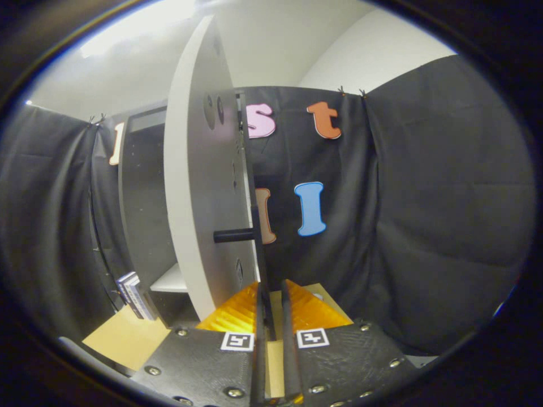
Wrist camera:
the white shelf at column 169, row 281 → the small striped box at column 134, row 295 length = 13 cm.
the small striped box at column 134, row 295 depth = 21 cm.
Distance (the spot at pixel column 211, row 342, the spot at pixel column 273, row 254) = 84 cm.
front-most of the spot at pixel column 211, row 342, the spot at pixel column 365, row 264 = The spot at pixel column 211, row 342.
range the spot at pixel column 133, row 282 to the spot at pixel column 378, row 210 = 103 cm.
